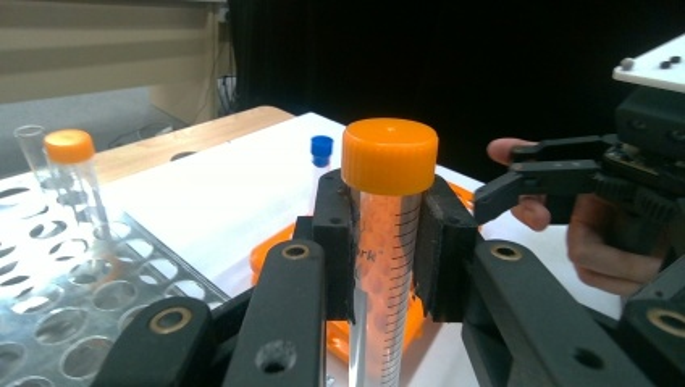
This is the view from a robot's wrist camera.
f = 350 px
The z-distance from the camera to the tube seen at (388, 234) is 9.0 cm.
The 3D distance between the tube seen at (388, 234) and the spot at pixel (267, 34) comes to 144.2 cm.
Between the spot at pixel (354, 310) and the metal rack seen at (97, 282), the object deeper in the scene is the metal rack seen at (97, 282).
